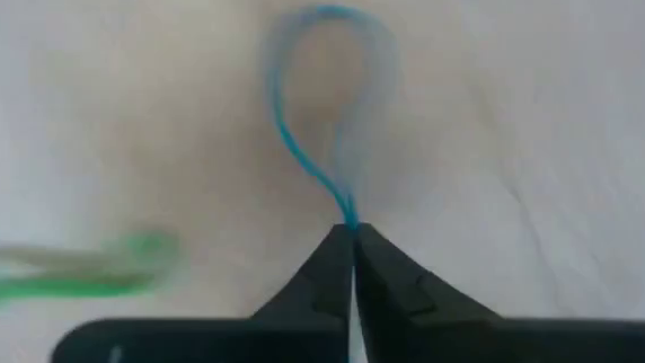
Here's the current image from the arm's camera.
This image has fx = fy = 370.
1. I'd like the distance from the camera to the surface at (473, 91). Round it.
11 centimetres
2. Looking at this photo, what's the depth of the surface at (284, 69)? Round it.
10 centimetres
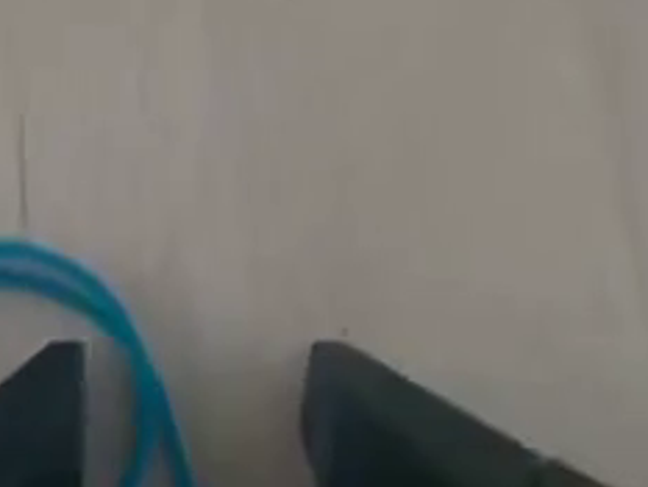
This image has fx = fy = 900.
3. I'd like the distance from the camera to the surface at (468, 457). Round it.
7 centimetres
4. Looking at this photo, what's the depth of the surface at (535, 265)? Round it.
10 centimetres
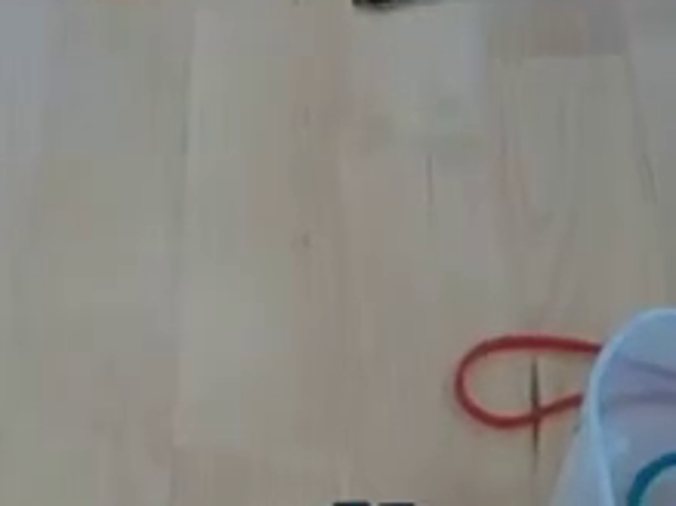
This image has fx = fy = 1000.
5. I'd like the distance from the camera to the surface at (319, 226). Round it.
30 centimetres
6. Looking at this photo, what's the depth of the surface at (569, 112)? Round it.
33 centimetres
